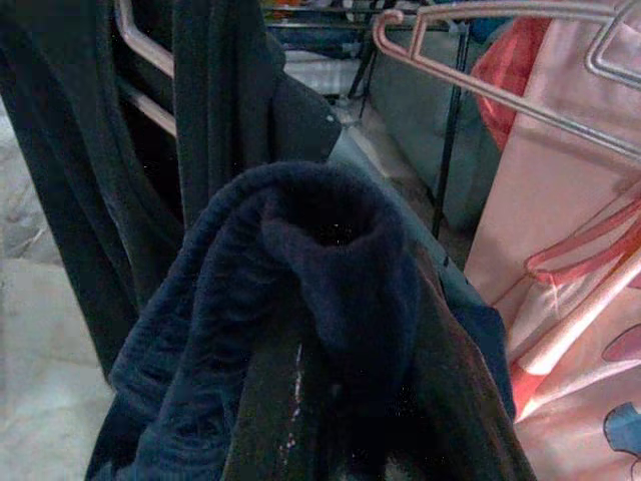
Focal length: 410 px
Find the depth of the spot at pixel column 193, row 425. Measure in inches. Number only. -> 3.4
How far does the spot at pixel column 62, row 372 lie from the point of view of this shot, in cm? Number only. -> 74.2
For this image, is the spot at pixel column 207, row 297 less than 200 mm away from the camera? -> Yep
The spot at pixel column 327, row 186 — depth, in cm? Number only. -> 6.6
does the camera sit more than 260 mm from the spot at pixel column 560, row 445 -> Yep
